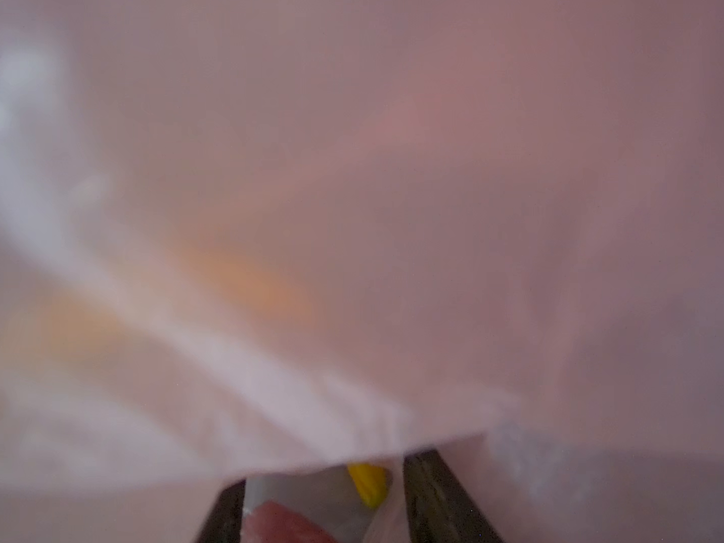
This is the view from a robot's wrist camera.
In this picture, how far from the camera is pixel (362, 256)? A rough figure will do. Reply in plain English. 15 centimetres.
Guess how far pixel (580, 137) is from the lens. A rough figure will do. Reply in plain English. Close to 15 centimetres.
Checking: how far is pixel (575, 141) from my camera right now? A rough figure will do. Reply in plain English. Roughly 15 centimetres.
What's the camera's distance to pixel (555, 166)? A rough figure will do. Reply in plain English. Its depth is about 15 centimetres.
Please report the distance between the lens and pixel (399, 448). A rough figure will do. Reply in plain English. About 13 centimetres.
